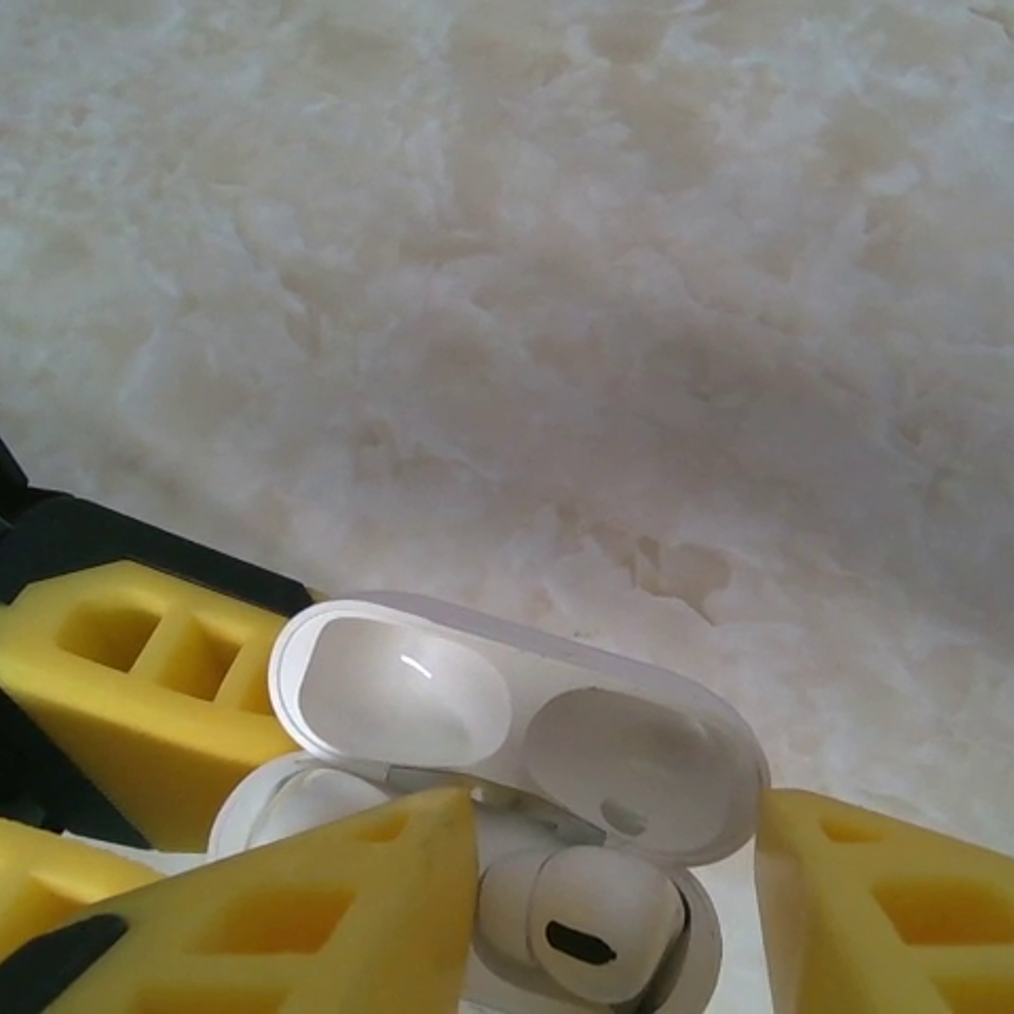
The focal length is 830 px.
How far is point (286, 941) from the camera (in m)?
0.07
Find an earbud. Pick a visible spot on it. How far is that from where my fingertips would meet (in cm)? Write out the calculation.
Where the fingertips would meet: pixel (614, 830), depth ≈ 9.3 cm
Earbud: pixel (581, 913), depth ≈ 9.1 cm
Forward = object depth - fingertip depth = 9.1 - 9.3 = -0.2 cm
Right of the fingertips ≈ -0.4 cm
Down from the fingertips ≈ 0.8 cm
Distance = √(forward² + right² + down²) = √((-0.2)² + (-0.4)² + 0.8²) = 0.9 cm
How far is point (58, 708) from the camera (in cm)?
10.0
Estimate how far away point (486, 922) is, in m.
0.09
